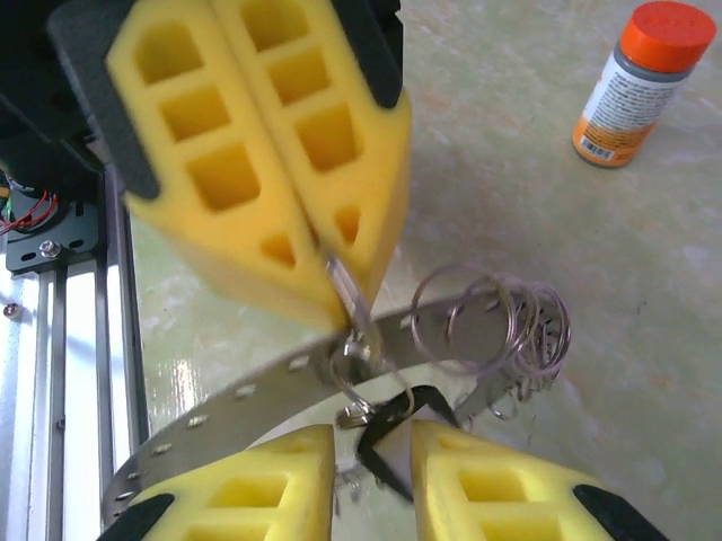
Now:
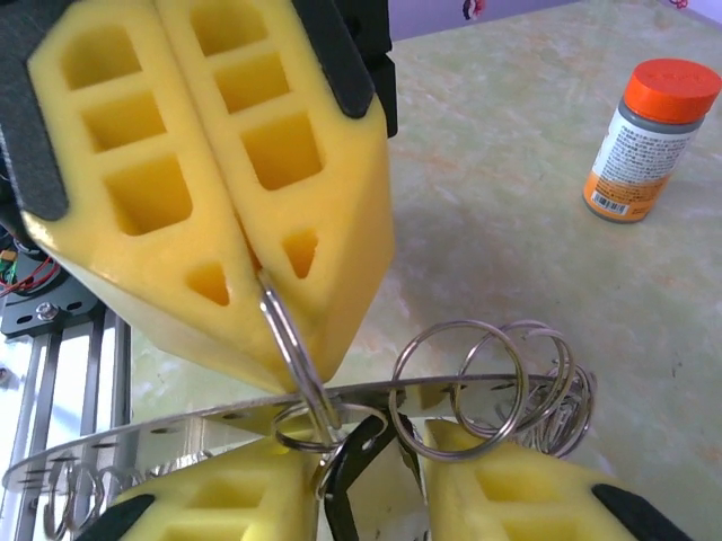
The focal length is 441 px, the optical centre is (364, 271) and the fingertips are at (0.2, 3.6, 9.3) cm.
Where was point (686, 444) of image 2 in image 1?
[642, 372]
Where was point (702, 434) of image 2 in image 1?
[657, 364]
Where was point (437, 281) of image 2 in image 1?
[428, 222]
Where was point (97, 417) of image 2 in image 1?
[110, 348]
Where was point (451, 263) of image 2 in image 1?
[442, 205]
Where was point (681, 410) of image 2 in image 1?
[641, 343]
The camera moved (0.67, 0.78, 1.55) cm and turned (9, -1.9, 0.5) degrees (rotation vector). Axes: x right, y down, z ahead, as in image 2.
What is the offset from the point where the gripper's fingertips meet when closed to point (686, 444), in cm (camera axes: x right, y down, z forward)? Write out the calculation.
In image 1: (642, 372)
Lens distortion: small
With the camera's turn undone = (642, 372) rotated by (-9, 1.9, -0.5) degrees = (679, 449)
Shift in x = 679 - 686 = -7 px, too small to triangulate
Depth by eye ≈ 24.3 cm
Right of the camera ≈ 18.0 cm
Down from the camera ≈ 9.7 cm
Offset = (right, down, depth) - fingertips = (18.0, 9.7, 24.3) - (0.2, 3.6, 9.3) = (17.8, 6.1, 15.0) cm
Is that point where the fingertips would close? no
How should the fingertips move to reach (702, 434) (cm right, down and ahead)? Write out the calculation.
In image 1: (657, 364)
Lens distortion: small, but the parallax is too slight for a reliable depth
Depth by eye ≈ 24.6 cm
Right of the camera ≈ 19.1 cm
Down from the camera ≈ 9.2 cm
Offset = (right, down, depth) - fingertips = (19.1, 9.2, 24.6) - (0.2, 3.6, 9.3) = (18.9, 5.6, 15.3) cm
Is that point where the fingertips would close? no
